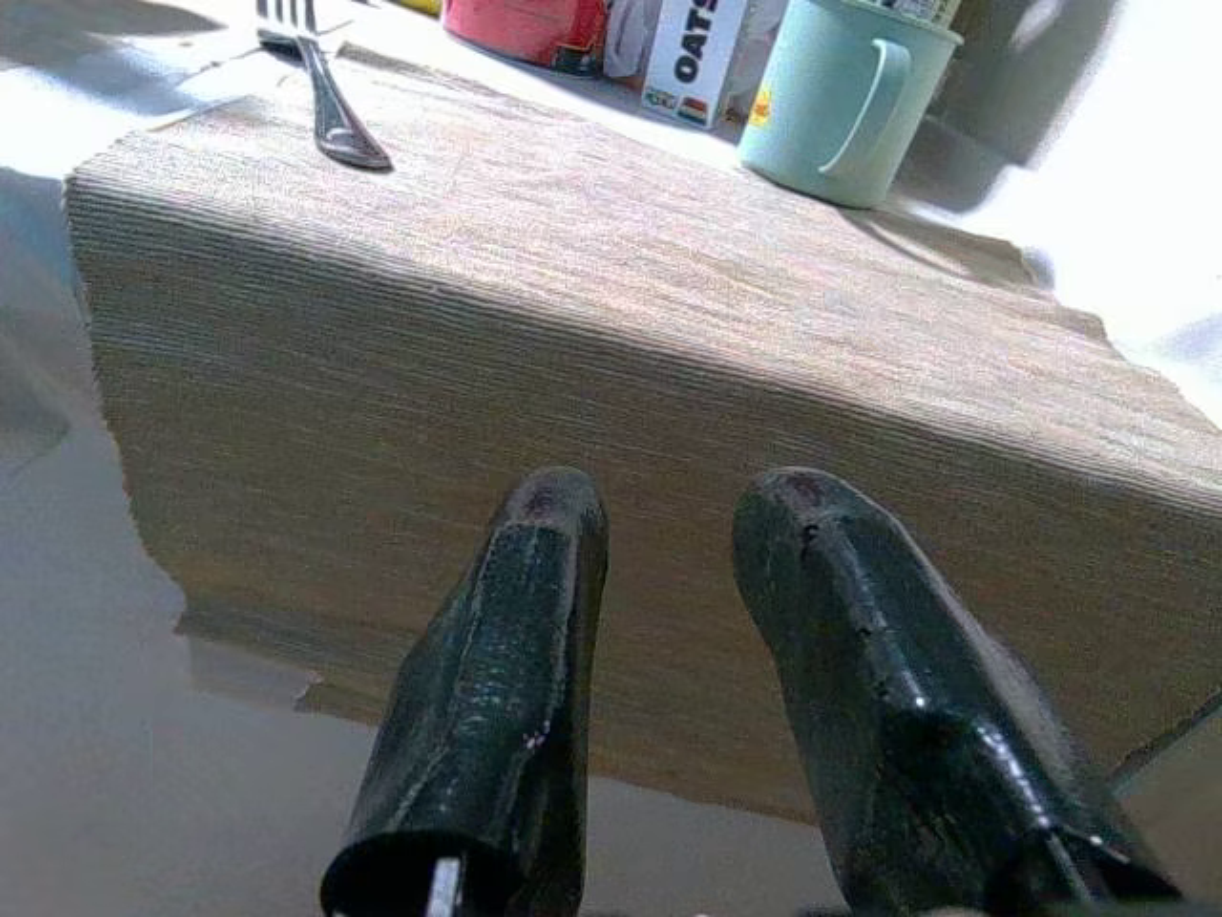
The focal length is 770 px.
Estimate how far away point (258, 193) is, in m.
0.192
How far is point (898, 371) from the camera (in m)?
0.219
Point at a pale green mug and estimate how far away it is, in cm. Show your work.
Location: (854, 67)
Edge pixels: (766, 71), (917, 125)
Size in pixels = √((917 − 766)² + (125 − 71)²) = 160 px
Actual size ≈ 7.8 cm
Distance from the camera = focal length × actual size / size in pixels = 770 × 7.8 / 160 = 37.5 cm
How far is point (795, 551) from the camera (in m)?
0.081
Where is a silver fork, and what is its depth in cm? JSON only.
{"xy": [287, 27], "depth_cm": 33.9}
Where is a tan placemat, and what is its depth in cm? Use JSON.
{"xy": [340, 352], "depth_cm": 19.0}
